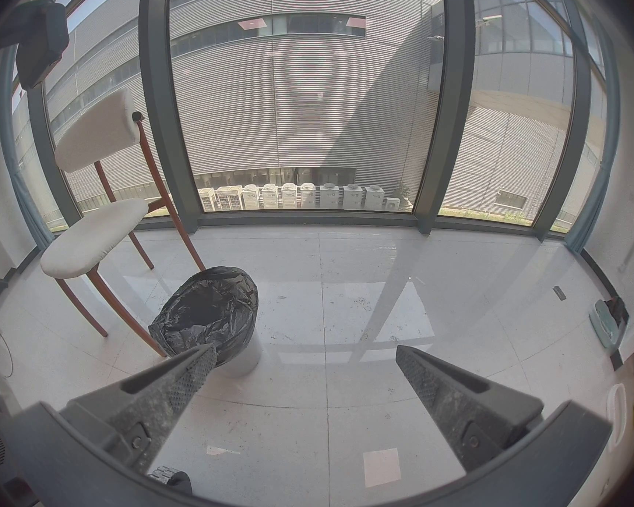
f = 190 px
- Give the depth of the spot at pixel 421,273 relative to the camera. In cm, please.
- About 81.2 cm
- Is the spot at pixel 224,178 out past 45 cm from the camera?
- Yep
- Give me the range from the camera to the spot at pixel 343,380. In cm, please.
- About 49.6 cm
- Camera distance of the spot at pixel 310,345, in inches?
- About 23.0 in
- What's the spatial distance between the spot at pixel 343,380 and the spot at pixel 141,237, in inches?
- About 57.9 in
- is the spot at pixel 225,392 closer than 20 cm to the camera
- Nope
